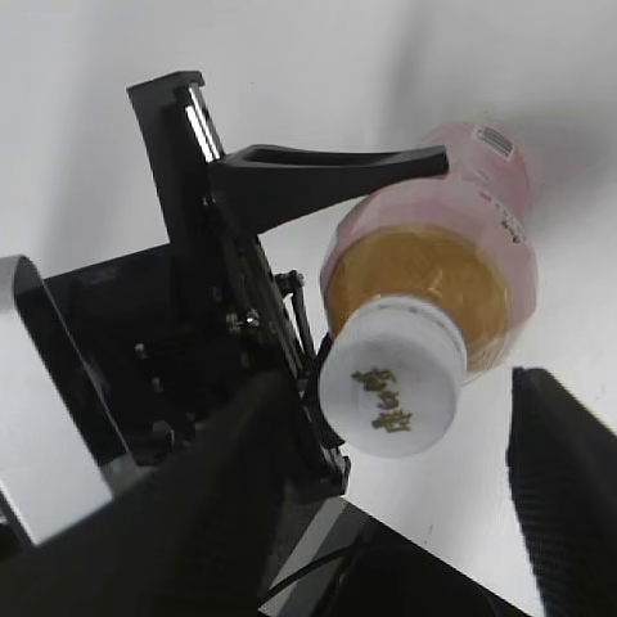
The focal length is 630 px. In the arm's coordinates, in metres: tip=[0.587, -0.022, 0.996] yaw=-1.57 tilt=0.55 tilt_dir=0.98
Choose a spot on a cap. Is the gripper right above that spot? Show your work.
Cap: at (393, 372)
Spot straight below the gripper: (418, 403)
Error right in the image ~ -0.005 m
Error up in the image ~ 0.006 m
Image right, in the arm's axes = (cos(yaw), sin(yaw)) = (cos(-1.57), sin(-1.57)) = (0.001, -1.000)
Image up, in the arm's axes = (-sin(yaw), cos(yaw)) = (1.000, 0.001)
Move = error right * image right + error up * image up = -0.005 * (0.001, -1.000) + 0.006 * (1.000, 0.001) = (0.006, 0.005) m
Target = tip + move = (0.587, -0.022) + (0.006, 0.005) = (0.593, -0.017) m
Length of the move = sqrt(0.006**2 + 0.005**2) = 0.008 m
Lined up (within 0.02 m)? 0.008 < 0.02, so yes
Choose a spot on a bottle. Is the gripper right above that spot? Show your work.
Bottle: at (428, 273)
Spot straight below the gripper: (418, 403)
Error right in the image ~ -0.012 m
Error up in the image ~ 0.023 m
Image right, in the arm's axes = (cos(yaw), sin(yaw)) = (cos(-1.57), sin(-1.57)) = (0.001, -1.000)
Image up, in the arm's axes = (-sin(yaw), cos(yaw)) = (1.000, 0.001)
Move = error right * image right + error up * image up = -0.012 * (0.001, -1.000) + 0.023 * (1.000, 0.001) = (0.023, 0.012) m
Target = tip + move = (0.587, -0.022) + (0.023, 0.012) = (0.610, -0.010) m
Length of the move = sqrt(0.023**2 + 0.012**2) = 0.026 m
Lined up (within 0.02 m)? 0.026 >= 0.02, so no
